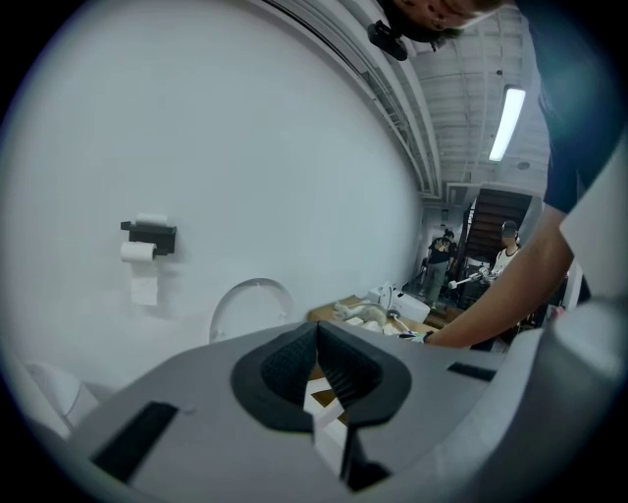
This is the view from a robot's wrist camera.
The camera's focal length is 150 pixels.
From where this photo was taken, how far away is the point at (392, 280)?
221.0 cm
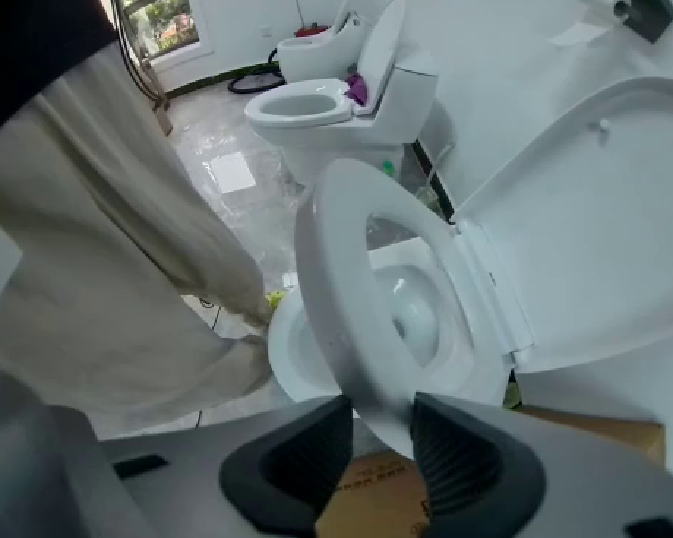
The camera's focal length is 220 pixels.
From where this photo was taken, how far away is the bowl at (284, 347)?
44.3 cm
